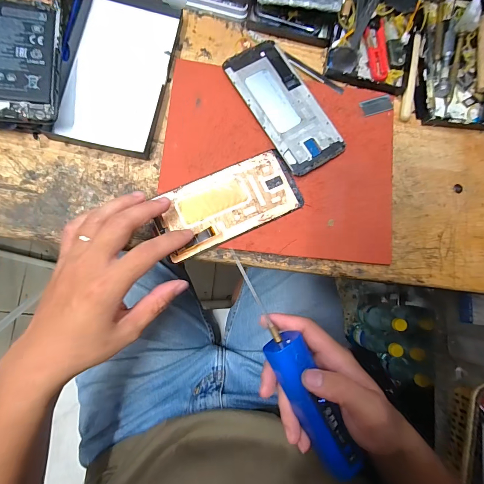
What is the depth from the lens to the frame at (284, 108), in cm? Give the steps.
Edge pixels: (245, 50), (323, 164)
True size across the view ~ 15.0 cm
Apparent size = sqrt((323 - 245)**2 + (164 - 50)**2) = 138 px
Focal length ~ 290 px
Depth = focal length * true size / apparent size = 290 * 15.0 / 138 = 31.5 cm
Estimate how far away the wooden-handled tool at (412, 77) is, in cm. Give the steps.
Edge pixels: (415, 33), (405, 121)
True size across the view ~ 10.5 cm
Apparent size = sqrt((415 - 405)**2 + (121 - 33)**2) = 89 px
Depth = focal length * true size / apparent size = 290 * 10.5 / 89 = 34.2 cm
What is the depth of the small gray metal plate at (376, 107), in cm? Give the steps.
Edge pixels: (361, 110), (392, 101)
True size across the view ~ 3.7 cm
Apparent size = sqrt((392 - 361)**2 + (110 - 101)**2) = 32 px
Depth = focal length * true size / apparent size = 290 * 3.7 / 32 = 33.5 cm
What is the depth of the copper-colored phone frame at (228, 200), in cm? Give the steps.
Edge pixels: (159, 234), (291, 174)
True size across the view ~ 14.7 cm
Apparent size = sqrt((291 - 159)**2 + (234 - 174)**2) = 145 px
Depth = focal length * true size / apparent size = 290 * 14.7 / 145 = 29.4 cm
